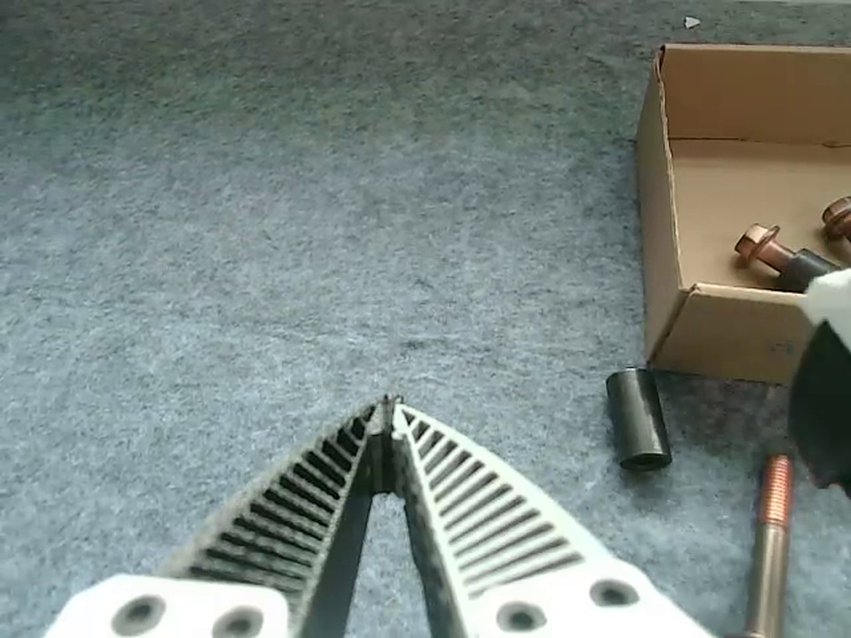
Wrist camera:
Report the depth value at the loose sleeve.
A) 0.11 m
B) 0.21 m
B) 0.21 m
what length is the loose sleeve
(in m) Round it.
0.04 m.
What depth does the camera see the box at?
A) 0.68 m
B) 0.40 m
C) 0.23 m
D) 0.14 m
C) 0.23 m
